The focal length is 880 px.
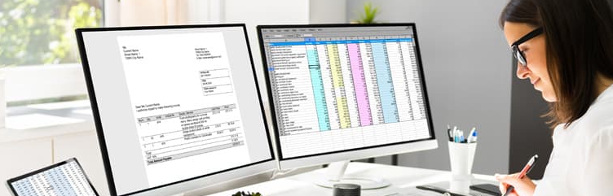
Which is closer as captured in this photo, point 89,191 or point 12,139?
point 89,191

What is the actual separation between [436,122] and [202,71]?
2.11 metres

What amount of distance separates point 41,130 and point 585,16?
2.00m

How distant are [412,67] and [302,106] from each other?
42cm

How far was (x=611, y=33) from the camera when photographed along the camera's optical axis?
1620 millimetres

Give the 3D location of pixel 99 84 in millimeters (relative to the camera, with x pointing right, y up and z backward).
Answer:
(-427, 29, -1805)

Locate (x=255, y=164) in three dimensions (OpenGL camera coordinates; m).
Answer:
(-0.13, -0.16, -2.16)

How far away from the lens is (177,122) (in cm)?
195

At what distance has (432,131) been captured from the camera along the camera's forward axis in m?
2.62

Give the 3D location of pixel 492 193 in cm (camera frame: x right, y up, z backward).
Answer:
(50, -26, -238)

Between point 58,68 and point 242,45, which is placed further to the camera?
point 58,68

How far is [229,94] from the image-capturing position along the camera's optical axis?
2108 mm

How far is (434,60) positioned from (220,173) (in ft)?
6.78

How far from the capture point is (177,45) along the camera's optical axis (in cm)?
199

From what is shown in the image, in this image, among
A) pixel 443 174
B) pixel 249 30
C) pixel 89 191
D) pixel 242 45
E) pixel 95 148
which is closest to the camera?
pixel 89 191

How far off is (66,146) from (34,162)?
0.14 meters

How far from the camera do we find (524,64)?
173 cm

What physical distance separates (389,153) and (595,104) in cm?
94

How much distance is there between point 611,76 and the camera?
165 cm

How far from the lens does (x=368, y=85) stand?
97.1 inches

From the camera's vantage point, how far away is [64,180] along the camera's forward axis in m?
1.61

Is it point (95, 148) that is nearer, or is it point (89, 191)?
point (89, 191)

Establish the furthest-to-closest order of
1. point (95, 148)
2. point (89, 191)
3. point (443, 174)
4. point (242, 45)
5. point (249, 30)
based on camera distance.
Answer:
1. point (249, 30)
2. point (95, 148)
3. point (443, 174)
4. point (242, 45)
5. point (89, 191)
